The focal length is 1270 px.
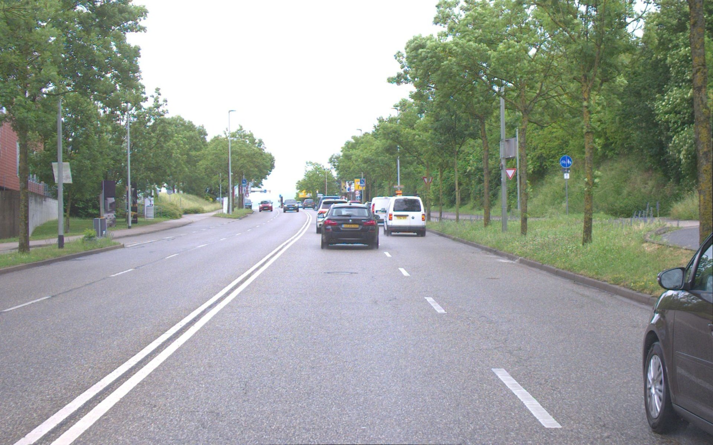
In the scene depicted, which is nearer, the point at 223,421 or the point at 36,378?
the point at 223,421

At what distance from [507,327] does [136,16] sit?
2551 centimetres

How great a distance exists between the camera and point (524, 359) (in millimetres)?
12527

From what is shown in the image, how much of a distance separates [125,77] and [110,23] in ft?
5.52

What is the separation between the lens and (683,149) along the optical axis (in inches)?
2216

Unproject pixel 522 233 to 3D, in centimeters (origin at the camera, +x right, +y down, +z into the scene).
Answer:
(563, 53, 4258)

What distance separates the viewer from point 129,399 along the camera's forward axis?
979cm

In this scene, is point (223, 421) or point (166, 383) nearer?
point (223, 421)

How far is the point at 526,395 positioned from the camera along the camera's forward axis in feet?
32.9

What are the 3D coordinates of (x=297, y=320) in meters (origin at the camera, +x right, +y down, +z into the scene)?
(-0.73, 1.32, 16.53)

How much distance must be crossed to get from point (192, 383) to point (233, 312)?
23.1ft

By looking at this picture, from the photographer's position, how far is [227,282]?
2414cm

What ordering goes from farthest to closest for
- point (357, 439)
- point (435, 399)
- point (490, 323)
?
point (490, 323) > point (435, 399) > point (357, 439)

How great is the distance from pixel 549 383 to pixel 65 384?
4159 millimetres

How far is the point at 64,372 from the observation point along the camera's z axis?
11624 mm

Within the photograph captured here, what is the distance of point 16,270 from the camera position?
31.8 meters

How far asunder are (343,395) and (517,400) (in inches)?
53.6

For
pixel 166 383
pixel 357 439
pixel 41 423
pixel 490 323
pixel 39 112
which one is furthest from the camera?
pixel 39 112

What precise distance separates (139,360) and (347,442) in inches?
184

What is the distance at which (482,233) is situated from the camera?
47.7 m

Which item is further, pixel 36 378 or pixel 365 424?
pixel 36 378

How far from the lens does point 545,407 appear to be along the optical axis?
9.54 meters

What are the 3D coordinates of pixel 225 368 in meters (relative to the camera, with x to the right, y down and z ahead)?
(-1.19, 1.38, 11.72)
